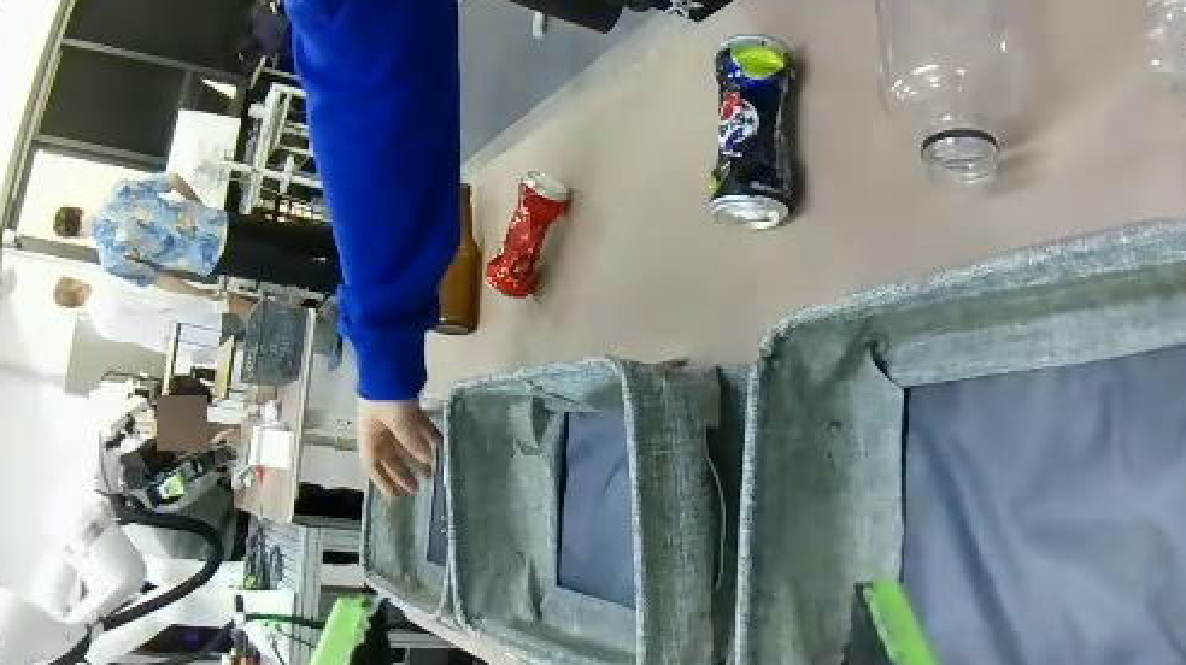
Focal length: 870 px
the dark can width across	5.0 cm.
deeper object, the Can basket vs the desk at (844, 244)	The desk.
the dark can at (753, 128) / the Can basket at (1037, 287) distance	26.3 cm.
